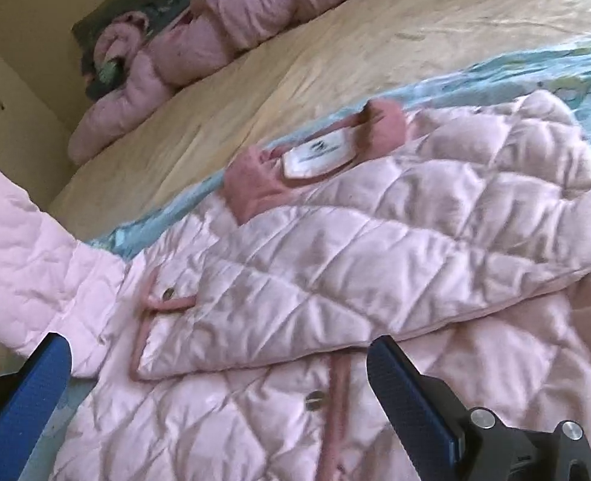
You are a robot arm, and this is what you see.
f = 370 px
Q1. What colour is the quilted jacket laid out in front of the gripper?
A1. Pale pink

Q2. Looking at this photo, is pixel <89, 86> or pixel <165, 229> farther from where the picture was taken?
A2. Pixel <89, 86> sits farther back.

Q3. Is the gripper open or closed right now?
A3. The gripper is open.

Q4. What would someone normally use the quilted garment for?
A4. Wearing to keep warm

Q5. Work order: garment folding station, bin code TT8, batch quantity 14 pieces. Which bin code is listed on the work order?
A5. The bin code listed is TT8.

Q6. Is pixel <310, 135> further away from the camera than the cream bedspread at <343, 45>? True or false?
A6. False.

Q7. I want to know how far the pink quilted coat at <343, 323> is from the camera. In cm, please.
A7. 24.7 cm or so.

